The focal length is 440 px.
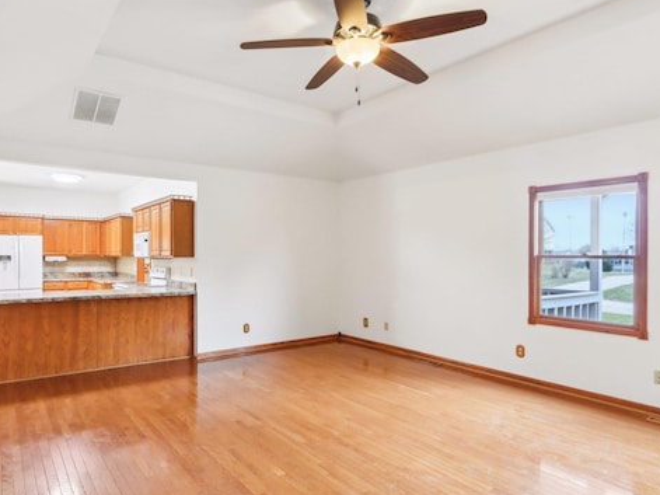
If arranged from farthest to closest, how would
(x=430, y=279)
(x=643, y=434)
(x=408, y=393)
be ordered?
1. (x=430, y=279)
2. (x=408, y=393)
3. (x=643, y=434)

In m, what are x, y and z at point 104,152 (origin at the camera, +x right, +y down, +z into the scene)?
(-2.55, -1.07, 4.74)

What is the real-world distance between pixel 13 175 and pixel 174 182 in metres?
2.95

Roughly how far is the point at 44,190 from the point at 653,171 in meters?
8.99

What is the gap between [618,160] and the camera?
4.22 meters

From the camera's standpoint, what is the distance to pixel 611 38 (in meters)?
3.43

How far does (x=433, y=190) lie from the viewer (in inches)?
224

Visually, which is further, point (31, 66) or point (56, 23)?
point (31, 66)

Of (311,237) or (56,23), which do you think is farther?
(311,237)

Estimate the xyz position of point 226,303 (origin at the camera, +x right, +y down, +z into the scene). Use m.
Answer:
(-1.39, 0.75, 5.69)

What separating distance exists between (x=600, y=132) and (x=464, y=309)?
223 cm

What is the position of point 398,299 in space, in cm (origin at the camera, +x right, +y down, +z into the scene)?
(91, 71, 606)

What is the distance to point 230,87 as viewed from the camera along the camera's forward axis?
445 centimetres

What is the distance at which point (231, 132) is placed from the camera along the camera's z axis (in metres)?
4.99

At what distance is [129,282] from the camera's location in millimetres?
7673

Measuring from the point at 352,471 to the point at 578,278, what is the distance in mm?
3154

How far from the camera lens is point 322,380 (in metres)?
4.67

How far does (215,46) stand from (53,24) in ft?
4.39

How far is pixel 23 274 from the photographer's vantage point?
714 cm

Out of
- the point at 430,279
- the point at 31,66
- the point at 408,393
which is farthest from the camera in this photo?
the point at 430,279

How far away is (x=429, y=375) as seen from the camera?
5003 mm

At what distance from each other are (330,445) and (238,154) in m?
3.72
